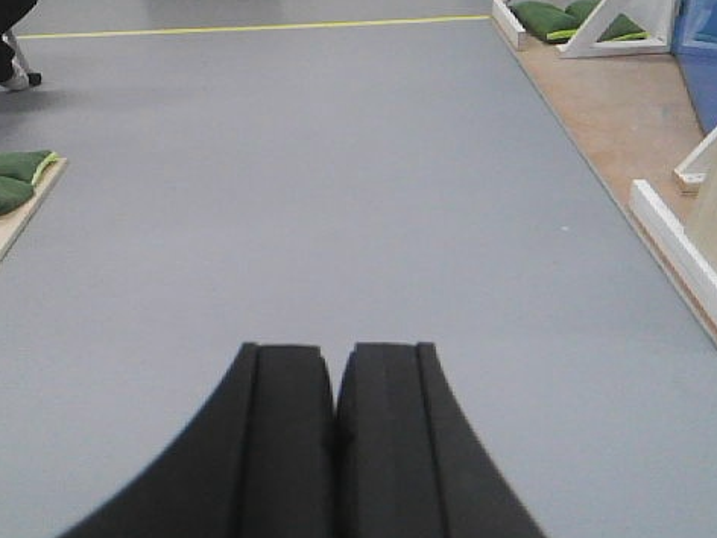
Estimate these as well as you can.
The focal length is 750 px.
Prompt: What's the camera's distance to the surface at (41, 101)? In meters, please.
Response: 2.71

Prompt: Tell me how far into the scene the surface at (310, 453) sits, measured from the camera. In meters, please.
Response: 0.11

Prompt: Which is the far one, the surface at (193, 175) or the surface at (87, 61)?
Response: surface at (87, 61)

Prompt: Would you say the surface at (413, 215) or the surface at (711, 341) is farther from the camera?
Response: surface at (413, 215)

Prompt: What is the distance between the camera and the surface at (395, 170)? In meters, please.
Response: 2.12

